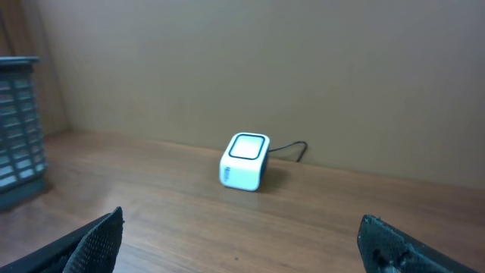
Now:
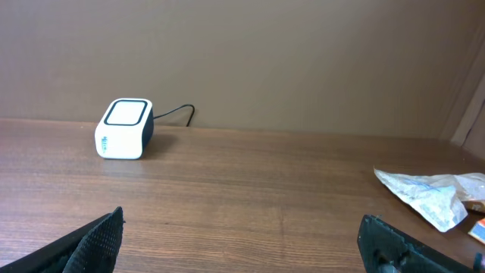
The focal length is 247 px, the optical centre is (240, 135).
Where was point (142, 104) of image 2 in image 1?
[260, 139]
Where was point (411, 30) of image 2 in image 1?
out of view
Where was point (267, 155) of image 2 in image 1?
[390, 205]
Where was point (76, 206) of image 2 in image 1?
[205, 229]
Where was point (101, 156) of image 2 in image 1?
[224, 184]
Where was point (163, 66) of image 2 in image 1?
[280, 104]
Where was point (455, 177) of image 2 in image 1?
out of view
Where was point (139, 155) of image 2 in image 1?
[255, 188]
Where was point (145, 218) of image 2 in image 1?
[263, 254]
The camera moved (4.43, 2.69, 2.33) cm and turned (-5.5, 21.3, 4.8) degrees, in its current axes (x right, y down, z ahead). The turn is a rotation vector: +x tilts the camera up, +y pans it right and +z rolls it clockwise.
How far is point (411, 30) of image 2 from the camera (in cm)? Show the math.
Same point in image 1: out of view, so can't triangulate
Estimated depth ≈ 54.2 cm
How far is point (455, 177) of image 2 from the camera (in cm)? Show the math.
Same point in image 1: out of view, so can't triangulate
Estimated depth ≈ 40.4 cm
